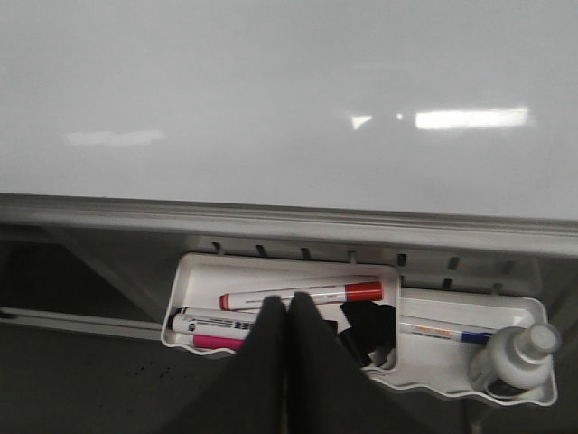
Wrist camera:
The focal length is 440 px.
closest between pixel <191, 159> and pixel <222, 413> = pixel <222, 413>
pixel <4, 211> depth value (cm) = 27.9
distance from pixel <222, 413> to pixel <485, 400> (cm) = 33.2
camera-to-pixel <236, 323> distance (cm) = 36.5
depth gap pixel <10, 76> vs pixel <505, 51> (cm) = 6.0
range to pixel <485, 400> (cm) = 33.5
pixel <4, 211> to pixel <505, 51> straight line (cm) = 29.6
